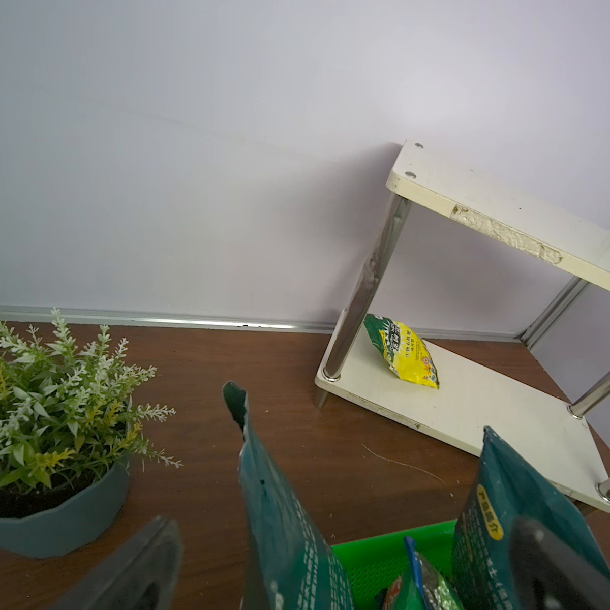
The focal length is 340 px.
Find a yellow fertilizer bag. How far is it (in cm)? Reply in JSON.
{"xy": [404, 352], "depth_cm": 55.2}
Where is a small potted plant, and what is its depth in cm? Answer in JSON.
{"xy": [21, 462], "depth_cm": 22.4}
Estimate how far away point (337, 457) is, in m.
0.494
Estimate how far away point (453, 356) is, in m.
0.659
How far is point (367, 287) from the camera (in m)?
0.441
